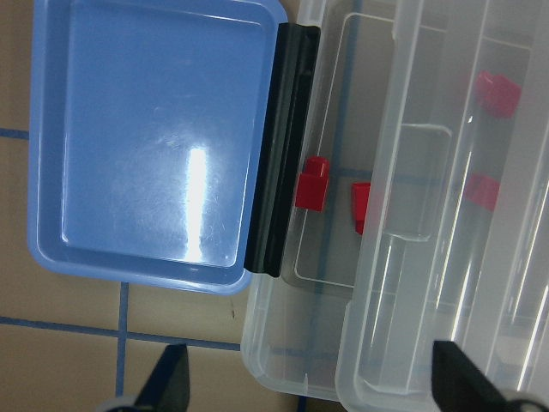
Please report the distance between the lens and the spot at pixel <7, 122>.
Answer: 0.454 meters
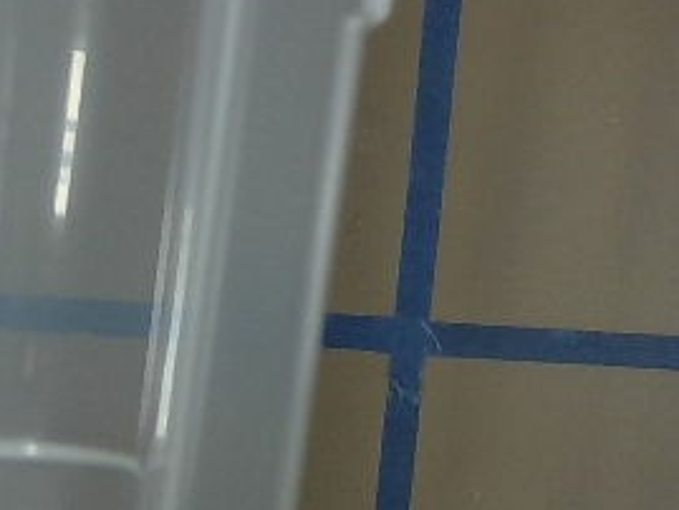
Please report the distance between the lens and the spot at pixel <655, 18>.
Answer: 0.311 meters
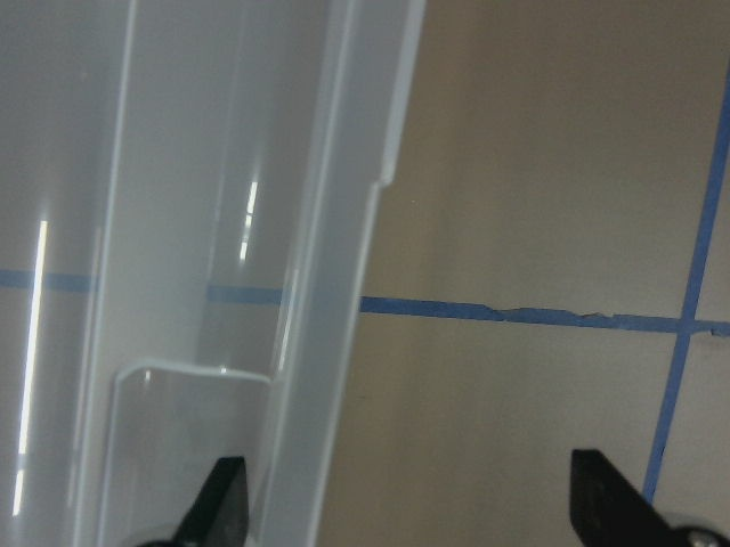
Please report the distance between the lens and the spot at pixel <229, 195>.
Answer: 0.301 meters
